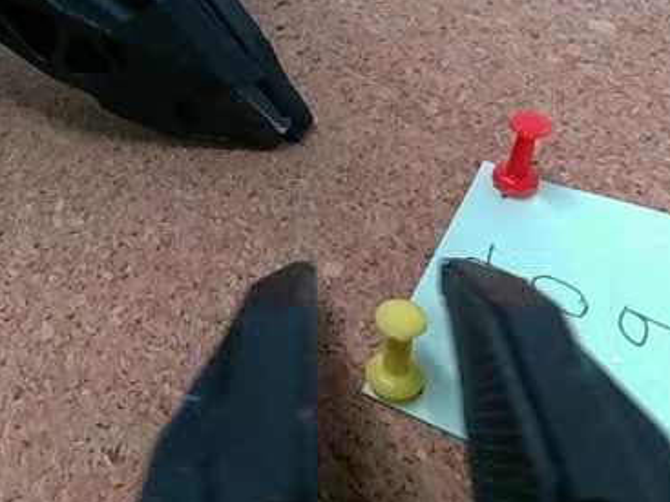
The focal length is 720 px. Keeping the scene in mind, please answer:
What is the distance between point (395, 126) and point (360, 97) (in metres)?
0.01

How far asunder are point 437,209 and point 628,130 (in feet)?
0.14

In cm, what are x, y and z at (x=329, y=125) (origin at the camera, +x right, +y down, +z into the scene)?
(-0.1, -2.4, 13.8)

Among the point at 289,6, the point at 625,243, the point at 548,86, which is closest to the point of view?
the point at 625,243

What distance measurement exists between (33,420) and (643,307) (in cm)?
9.1

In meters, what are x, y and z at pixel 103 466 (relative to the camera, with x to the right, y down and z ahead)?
(-0.031, 0.029, 0.096)

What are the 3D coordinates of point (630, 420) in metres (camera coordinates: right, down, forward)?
(0.028, 0.016, 0.069)

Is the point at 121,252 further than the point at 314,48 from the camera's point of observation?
No

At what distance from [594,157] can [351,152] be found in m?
0.04

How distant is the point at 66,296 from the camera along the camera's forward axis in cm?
11.4

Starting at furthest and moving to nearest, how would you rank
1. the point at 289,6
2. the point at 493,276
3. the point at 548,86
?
1. the point at 289,6
2. the point at 548,86
3. the point at 493,276

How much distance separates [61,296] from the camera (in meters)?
0.11

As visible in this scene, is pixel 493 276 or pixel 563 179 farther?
pixel 563 179

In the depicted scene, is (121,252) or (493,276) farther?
(121,252)

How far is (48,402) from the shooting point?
4.03 inches

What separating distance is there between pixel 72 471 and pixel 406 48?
0.347 ft

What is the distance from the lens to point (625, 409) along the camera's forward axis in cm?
7.0

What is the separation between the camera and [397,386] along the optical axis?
0.10 m

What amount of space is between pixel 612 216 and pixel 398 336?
52mm

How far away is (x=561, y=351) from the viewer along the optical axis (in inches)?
3.02

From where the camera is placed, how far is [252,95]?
0.13m

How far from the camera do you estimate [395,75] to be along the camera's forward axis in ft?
0.48

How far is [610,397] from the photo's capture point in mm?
71
